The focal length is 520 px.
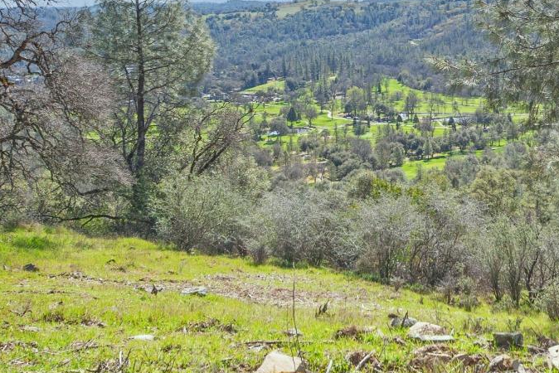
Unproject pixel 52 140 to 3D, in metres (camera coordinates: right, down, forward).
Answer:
(-5.78, -1.41, 15.77)

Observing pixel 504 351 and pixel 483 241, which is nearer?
pixel 504 351

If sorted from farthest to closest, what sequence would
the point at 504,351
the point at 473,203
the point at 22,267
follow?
the point at 473,203 → the point at 22,267 → the point at 504,351

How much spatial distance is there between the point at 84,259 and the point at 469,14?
38.7 ft

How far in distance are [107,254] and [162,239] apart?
19.1 feet

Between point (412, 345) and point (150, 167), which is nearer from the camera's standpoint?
point (412, 345)

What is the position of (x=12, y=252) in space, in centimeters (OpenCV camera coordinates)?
(-609, 138, 1484)

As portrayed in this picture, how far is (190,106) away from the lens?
2661 centimetres

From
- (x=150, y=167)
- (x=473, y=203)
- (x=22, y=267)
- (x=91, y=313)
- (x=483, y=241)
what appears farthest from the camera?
(x=150, y=167)

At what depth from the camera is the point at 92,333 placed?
23.7ft

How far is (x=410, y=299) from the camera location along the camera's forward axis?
14.5 m

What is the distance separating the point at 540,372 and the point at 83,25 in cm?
1886

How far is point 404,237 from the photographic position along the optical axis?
783 inches

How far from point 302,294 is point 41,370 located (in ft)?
26.4

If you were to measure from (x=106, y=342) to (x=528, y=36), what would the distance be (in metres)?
6.80

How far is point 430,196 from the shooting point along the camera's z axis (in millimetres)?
20981

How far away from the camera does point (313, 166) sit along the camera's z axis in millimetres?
81498

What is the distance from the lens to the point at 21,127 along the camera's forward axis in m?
15.4

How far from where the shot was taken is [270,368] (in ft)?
14.4

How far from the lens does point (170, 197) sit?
21394 millimetres

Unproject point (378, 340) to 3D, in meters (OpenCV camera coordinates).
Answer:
(1.14, 1.66, 5.89)

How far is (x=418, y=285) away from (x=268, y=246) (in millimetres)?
5964

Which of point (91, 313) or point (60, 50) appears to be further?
point (60, 50)
